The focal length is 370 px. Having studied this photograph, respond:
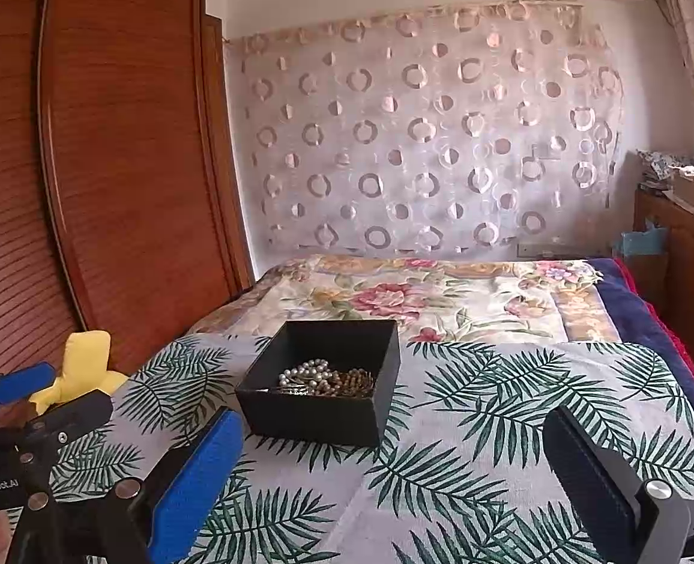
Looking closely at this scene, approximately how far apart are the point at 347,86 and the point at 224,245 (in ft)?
3.978

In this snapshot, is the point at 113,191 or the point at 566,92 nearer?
the point at 113,191

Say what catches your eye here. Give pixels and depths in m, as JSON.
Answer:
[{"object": "box", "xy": [317, 414], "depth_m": 0.291}, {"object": "pearls", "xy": [305, 372], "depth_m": 0.388}]

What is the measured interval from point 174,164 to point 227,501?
3.949 feet

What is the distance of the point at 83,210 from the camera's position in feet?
2.667

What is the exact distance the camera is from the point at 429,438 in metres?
0.291

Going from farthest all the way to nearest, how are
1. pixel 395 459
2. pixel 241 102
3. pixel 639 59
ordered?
1. pixel 241 102
2. pixel 639 59
3. pixel 395 459

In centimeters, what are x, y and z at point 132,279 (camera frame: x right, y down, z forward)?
(-66.6, -1.8, 100.6)

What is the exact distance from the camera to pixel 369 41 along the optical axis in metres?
1.823

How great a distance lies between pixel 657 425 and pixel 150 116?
1412 millimetres

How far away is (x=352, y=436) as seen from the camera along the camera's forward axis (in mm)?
293

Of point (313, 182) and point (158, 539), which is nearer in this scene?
point (158, 539)

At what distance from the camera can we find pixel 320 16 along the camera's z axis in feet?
6.077

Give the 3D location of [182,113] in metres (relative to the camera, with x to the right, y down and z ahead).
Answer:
(-0.618, -0.620, 1.163)

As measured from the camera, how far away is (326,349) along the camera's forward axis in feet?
1.333

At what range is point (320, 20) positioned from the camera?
6.108 ft

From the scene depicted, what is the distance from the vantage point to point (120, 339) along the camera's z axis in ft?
3.092

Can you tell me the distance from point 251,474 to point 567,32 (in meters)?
2.336
